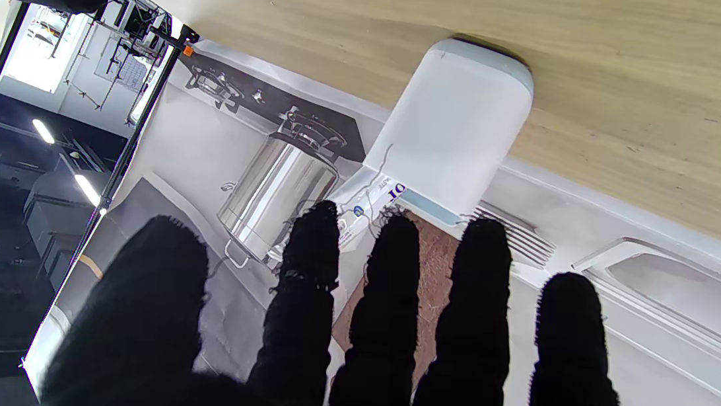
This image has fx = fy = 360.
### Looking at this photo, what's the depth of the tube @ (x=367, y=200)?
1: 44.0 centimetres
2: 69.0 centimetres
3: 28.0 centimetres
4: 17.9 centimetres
3

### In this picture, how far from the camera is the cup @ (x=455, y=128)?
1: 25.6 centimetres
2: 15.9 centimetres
1

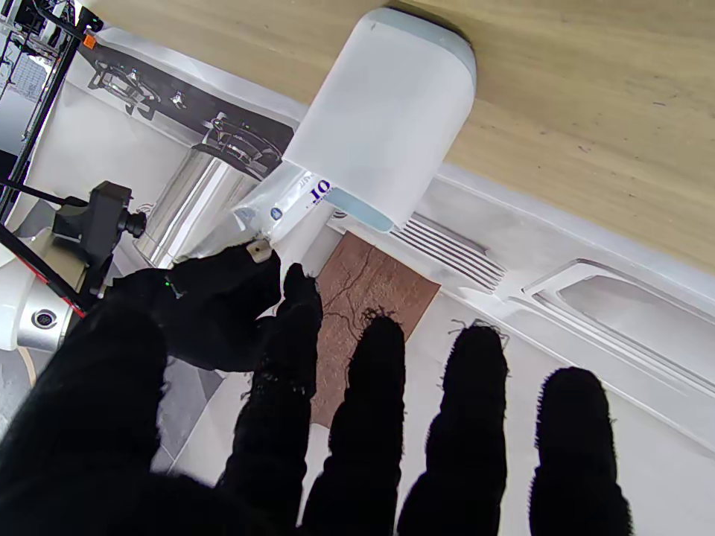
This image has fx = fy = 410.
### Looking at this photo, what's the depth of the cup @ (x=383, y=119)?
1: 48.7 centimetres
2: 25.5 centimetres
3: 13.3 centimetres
2

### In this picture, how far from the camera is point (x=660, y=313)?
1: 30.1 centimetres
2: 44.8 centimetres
2

